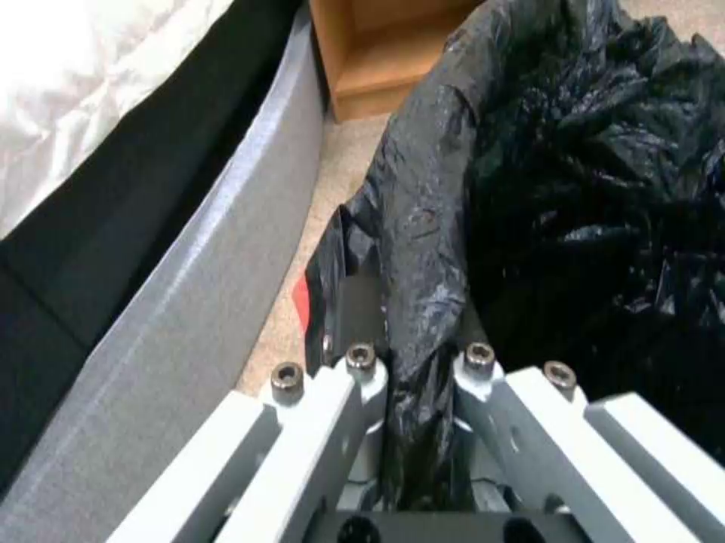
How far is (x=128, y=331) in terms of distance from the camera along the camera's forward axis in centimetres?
41.9

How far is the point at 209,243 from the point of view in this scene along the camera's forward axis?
1.634 feet

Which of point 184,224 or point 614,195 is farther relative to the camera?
point 184,224

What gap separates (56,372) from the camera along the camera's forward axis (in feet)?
1.202

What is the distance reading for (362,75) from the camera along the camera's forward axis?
93.1 cm

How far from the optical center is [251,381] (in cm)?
56.4

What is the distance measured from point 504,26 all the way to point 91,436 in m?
0.452

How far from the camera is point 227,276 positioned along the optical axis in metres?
0.533

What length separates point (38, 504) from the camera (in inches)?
13.29

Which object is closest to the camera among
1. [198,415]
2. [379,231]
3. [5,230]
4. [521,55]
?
[379,231]

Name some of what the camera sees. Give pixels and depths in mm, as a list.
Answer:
- bin (575, 173): 175 mm

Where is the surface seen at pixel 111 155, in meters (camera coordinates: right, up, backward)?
(-0.277, 0.097, -0.404)

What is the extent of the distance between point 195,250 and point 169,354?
0.105m

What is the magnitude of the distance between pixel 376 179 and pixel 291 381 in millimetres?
63

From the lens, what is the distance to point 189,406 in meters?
0.485

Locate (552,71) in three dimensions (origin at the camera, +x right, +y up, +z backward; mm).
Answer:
(84, 67, -161)

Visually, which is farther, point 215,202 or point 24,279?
point 215,202

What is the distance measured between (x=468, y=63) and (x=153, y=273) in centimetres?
44.6
